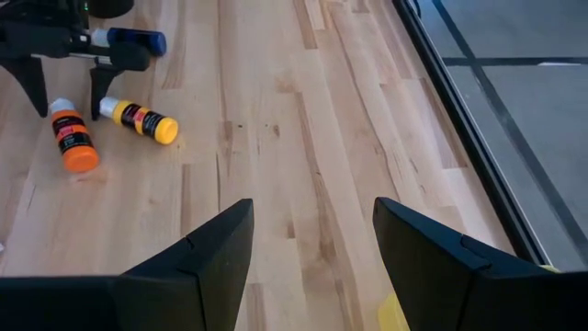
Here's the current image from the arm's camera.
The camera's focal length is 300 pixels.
### Which direction, right or left, do you sweep the orange tube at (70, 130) to get it closer to the gripper, as the camera sees it?
right

### If the camera were rotated 180 degrees about its viewing axis, would the orange tube appear to the left of the gripper?
no

